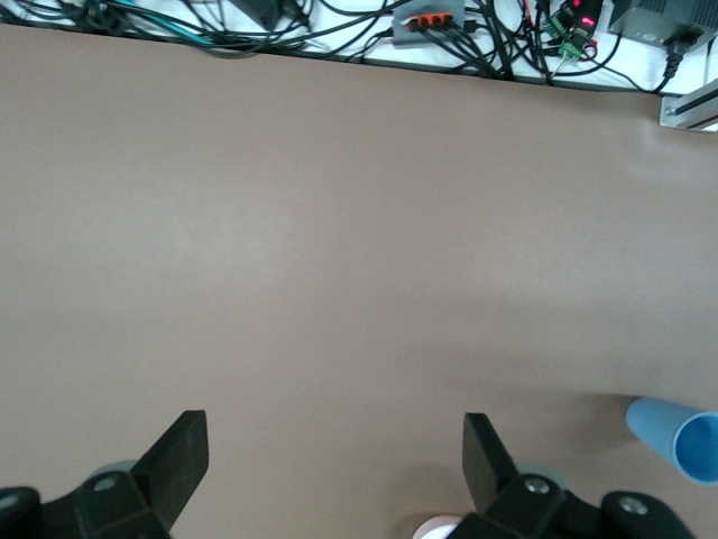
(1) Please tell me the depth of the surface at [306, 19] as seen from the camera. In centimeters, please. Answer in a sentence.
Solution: The surface at [306, 19] has a depth from the camera of 57.2cm.
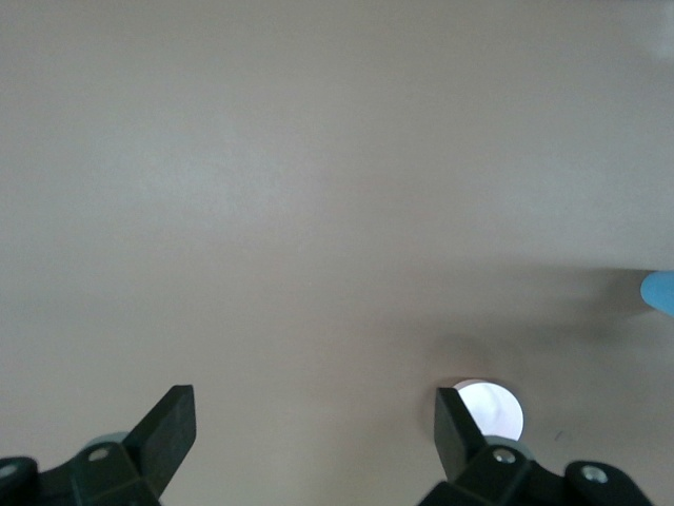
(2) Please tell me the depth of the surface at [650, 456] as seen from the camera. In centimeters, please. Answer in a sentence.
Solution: The surface at [650, 456] has a depth from the camera of 63.1cm.
